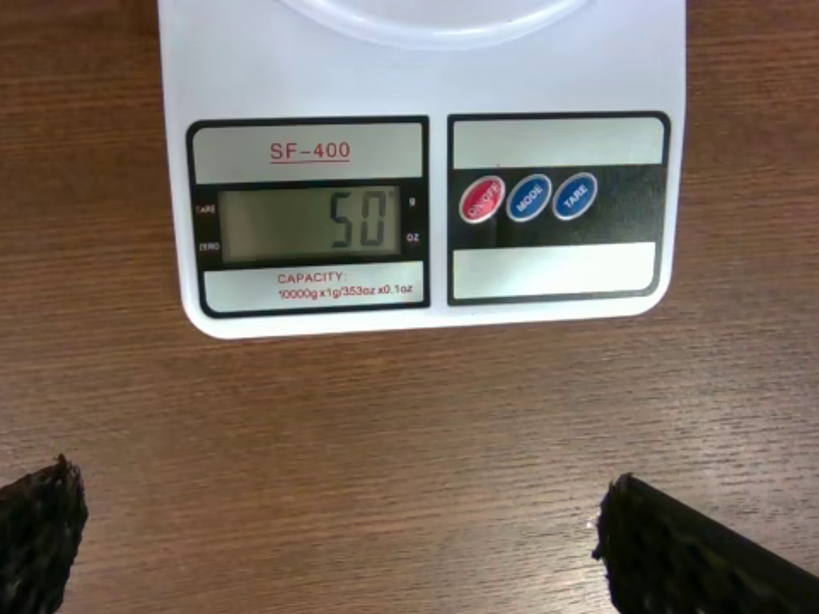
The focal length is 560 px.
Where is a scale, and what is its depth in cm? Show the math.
Location: (425, 144)
Endpoints: (171, 168), (679, 168)
Size in the image = 679 - 171 = 508 px
Real size ≈ 15.2 cm
Depth = focal length × real size / size in the image = 560 × 15.2 / 508 = 16.8 cm
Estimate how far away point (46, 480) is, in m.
0.086
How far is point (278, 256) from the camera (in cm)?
16.2
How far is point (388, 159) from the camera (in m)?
0.159
